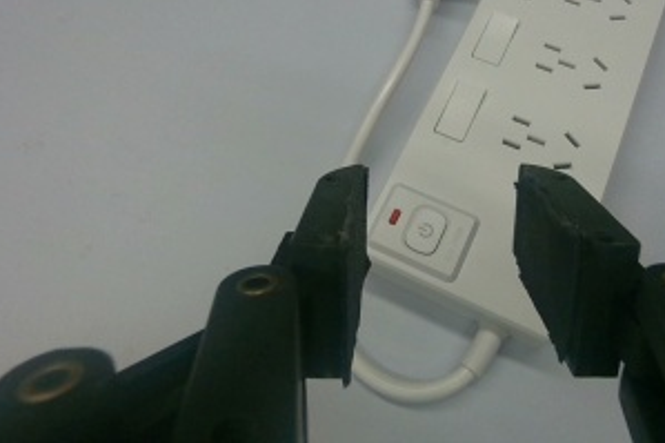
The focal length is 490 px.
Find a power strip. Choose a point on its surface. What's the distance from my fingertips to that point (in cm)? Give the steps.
Where the fingertips would meet: at (437, 203), depth: about 11.2 cm
Power strip: at (530, 103), depth: about 21.8 cm
Forward = object depth - fingertip depth = 21.8 - 11.2 = 10.6 cm
Right of the fingertips: about 5.0 cm
Down from the fingertips: about -3.9 cm
Total distance = sqrt(forward^2 + right^2 + down^2) = sqrt(10.6^2 + 5.0^2 + (-3.9)^2) = 12.4 cm
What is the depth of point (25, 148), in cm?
24.1
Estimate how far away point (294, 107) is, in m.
0.248
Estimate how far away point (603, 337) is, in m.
0.075
